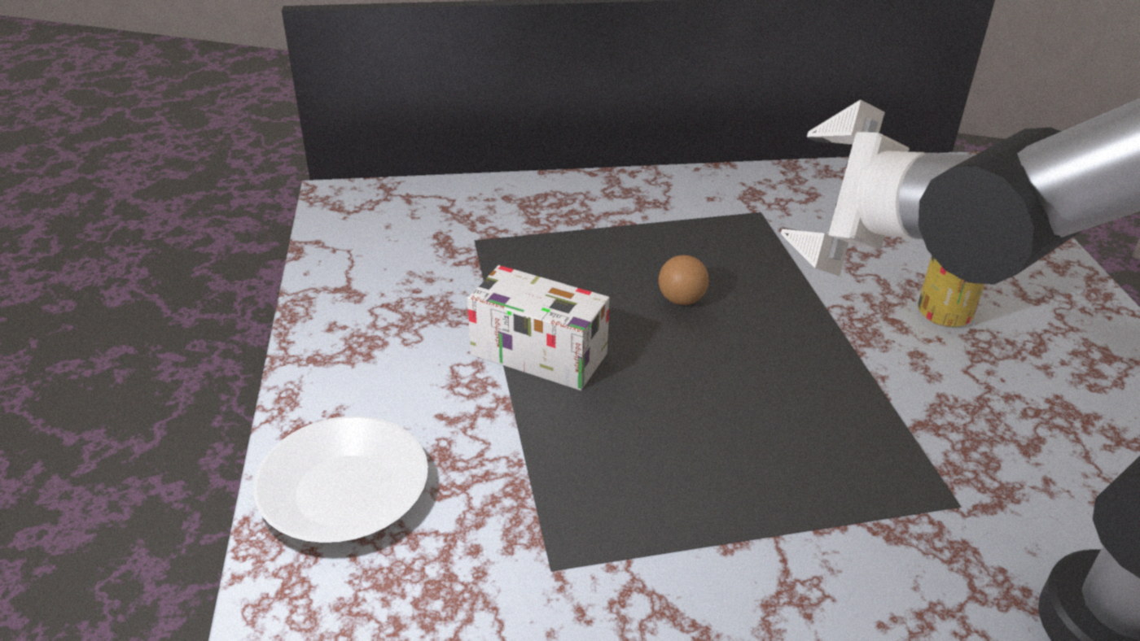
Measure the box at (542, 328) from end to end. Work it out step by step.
True size ~ 15.0 cm
Endpoints: (468, 307), (607, 347)
Size in pixels = sqrt((607 - 468)**2 + (347 - 307)**2) = 145 px
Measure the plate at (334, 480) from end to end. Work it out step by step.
True size ~ 15.3 cm
Endpoints: (254, 500), (425, 458)
Size in pixels = sqrt((425 - 254)**2 + (500 - 458)**2) = 176 px
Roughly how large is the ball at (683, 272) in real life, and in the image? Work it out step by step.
True size ~ 5.5 cm
Endpoints: (683, 255), (683, 304)
Size in pixels = 304 - 255 = 49 px
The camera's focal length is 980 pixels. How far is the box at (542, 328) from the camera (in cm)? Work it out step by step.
Distance = focal length * true size / size in pixels = 980 * 15.0 / 145 = 101.4 cm
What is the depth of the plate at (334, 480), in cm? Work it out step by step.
Distance = focal length * true size / size in pixels = 980 * 15.3 / 176 = 85.2 cm
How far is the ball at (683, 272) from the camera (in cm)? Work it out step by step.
Distance = focal length * true size / size in pixels = 980 * 5.5 / 49 = 110.0 cm
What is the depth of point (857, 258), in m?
1.214
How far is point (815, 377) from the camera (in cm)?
103.2
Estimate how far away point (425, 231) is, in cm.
124.9
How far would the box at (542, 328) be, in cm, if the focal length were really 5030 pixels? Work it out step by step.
Distance = focal length * true size / size in pixels = 5030 * 15.0 / 145 = 520.3 cm
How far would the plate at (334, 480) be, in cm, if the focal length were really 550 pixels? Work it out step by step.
Distance = focal length * true size / size in pixels = 550 * 15.3 / 176 = 47.8 cm
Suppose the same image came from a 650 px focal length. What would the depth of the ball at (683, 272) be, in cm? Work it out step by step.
Distance = focal length * true size / size in pixels = 650 * 5.5 / 49 = 73.0 cm
